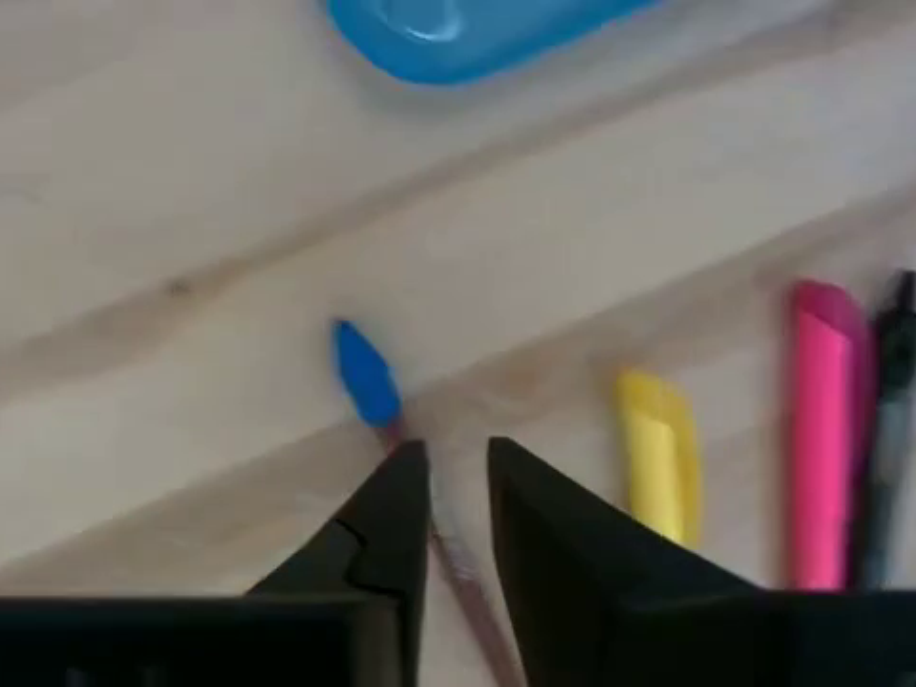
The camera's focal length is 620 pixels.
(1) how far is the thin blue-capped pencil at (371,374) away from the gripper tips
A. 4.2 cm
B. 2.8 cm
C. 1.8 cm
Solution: A
